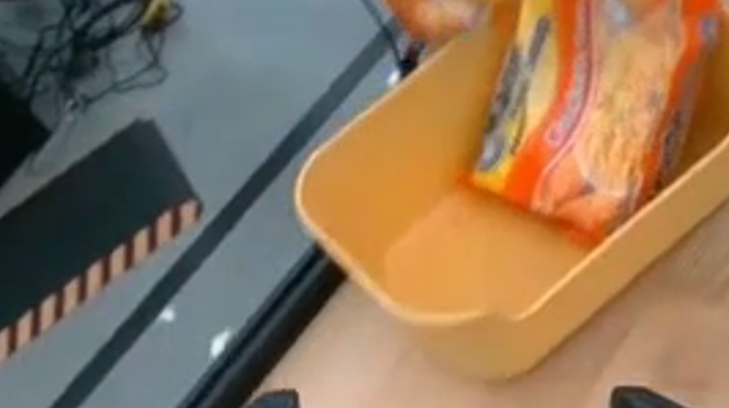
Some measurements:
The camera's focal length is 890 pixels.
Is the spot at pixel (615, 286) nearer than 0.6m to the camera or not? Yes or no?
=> Yes
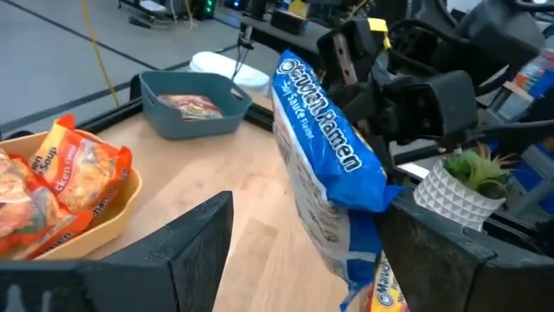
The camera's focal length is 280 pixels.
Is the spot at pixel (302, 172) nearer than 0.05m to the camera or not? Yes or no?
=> No
